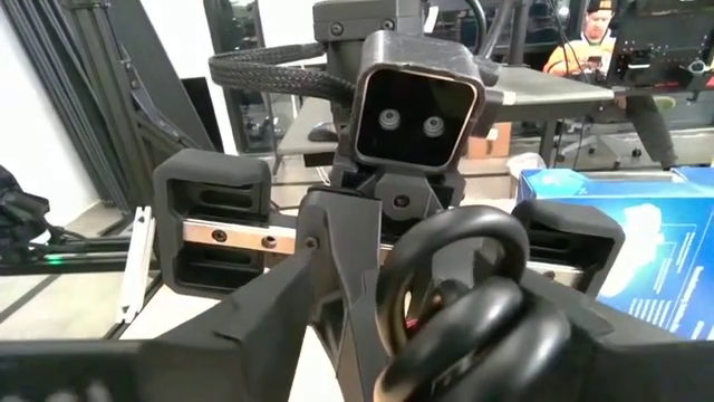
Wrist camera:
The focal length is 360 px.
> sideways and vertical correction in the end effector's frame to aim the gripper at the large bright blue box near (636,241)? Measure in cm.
Right 23.3 centimetres, down 9.1 centimetres.
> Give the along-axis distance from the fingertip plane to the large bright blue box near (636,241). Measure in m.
0.191 metres.
